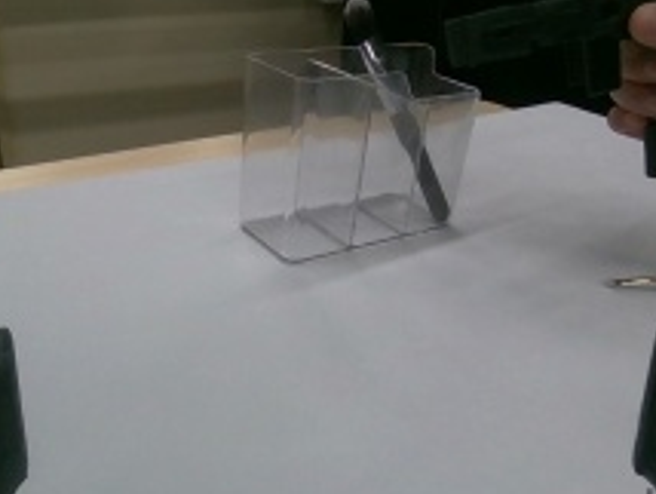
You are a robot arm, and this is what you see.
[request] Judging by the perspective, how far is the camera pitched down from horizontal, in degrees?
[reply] 26
